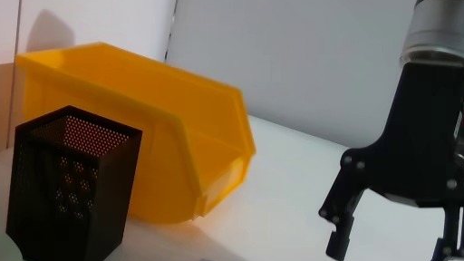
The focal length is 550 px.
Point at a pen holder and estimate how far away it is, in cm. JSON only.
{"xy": [73, 195], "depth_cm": 40.4}
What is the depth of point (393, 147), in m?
0.360
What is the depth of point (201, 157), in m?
0.598
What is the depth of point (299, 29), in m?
0.859
